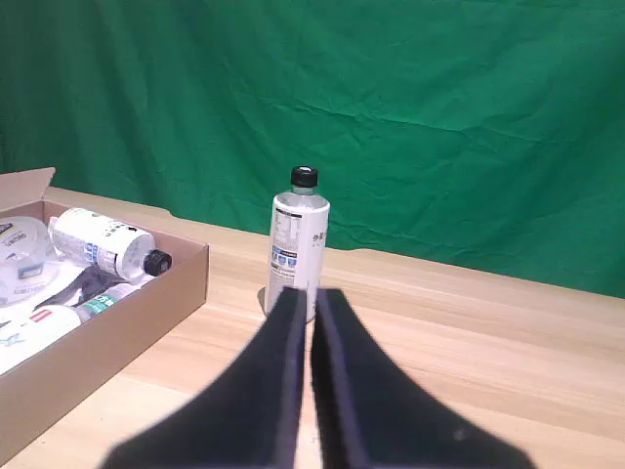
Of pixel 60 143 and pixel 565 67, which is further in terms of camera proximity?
pixel 60 143

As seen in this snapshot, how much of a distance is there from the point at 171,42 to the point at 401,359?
0.890 meters

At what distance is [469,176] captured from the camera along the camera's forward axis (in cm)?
100.9

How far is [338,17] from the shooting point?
100.4cm

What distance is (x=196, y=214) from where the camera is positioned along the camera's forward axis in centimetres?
120.6

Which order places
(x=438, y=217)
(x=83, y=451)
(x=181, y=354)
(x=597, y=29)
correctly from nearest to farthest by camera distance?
(x=83, y=451)
(x=181, y=354)
(x=597, y=29)
(x=438, y=217)

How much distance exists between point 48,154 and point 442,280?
1066 millimetres

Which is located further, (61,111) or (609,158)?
(61,111)

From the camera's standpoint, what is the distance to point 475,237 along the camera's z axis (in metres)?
1.047

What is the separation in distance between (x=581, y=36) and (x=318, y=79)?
19.83 inches

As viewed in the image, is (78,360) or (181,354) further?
(181,354)

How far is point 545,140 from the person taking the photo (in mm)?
944

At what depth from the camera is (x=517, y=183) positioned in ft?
3.233

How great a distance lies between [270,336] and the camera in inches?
3.63

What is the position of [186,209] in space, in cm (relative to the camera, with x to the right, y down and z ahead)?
(-31.2, -1.8, 120.7)

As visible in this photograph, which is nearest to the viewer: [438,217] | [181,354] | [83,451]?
[83,451]

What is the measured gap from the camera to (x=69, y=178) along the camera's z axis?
1.280 meters

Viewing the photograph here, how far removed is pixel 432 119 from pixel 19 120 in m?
1.034

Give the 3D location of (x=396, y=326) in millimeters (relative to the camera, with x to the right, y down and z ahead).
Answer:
(108, 138, 603)

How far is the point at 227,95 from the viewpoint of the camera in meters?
1.119

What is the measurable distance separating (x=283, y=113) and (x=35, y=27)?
0.631 metres

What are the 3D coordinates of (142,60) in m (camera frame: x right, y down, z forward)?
(-0.389, -0.362, 1.118)

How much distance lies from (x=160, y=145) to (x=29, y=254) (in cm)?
65.5
